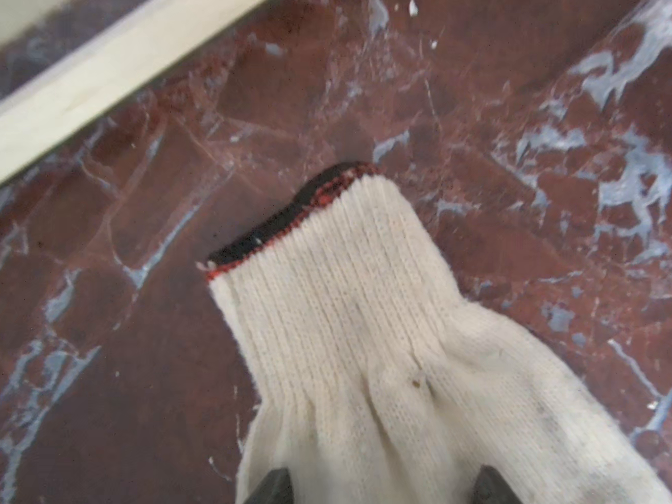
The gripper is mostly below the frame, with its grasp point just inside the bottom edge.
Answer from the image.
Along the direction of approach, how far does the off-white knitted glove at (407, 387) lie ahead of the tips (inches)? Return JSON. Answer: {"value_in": 0.5}
